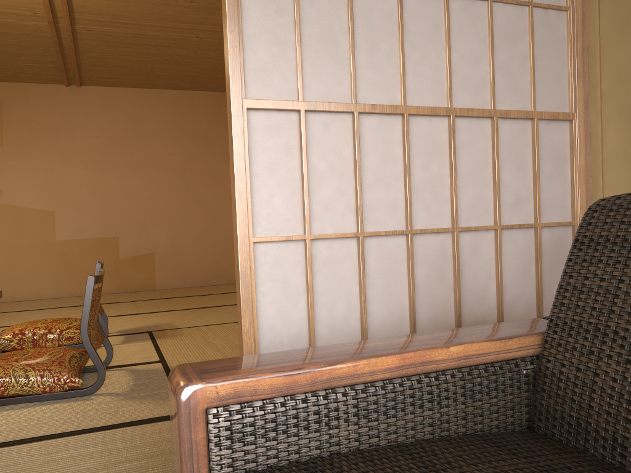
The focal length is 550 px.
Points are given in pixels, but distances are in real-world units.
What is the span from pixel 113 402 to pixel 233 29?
180cm

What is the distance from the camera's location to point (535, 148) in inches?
57.7

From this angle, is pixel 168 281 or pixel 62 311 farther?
pixel 168 281

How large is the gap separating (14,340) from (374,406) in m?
3.18

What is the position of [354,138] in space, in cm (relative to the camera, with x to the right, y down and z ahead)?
(9, -26, 128)

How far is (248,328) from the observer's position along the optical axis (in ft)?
3.88

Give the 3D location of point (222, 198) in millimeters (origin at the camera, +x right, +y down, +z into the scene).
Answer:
(-1216, -644, 7114)

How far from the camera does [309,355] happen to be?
2.81ft

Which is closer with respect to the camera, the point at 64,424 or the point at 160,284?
the point at 64,424

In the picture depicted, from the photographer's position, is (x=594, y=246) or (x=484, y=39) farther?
(x=484, y=39)

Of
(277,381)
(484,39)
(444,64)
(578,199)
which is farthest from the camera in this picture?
(484,39)

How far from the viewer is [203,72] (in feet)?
20.2

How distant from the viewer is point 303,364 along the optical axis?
798 mm

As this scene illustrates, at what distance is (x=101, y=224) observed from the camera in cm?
660

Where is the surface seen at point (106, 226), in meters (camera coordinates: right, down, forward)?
(-2.53, -0.25, 6.62)

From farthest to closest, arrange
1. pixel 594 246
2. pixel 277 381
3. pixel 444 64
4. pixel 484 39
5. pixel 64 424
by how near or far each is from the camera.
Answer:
pixel 484 39 → pixel 444 64 → pixel 64 424 → pixel 594 246 → pixel 277 381

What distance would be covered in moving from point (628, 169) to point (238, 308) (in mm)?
1263

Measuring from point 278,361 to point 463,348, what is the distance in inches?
11.8

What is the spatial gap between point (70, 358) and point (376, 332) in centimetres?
148

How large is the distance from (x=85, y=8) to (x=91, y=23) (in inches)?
12.4

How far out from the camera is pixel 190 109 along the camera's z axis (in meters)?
6.94

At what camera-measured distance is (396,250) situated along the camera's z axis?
2.75 metres

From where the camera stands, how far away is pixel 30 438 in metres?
1.99
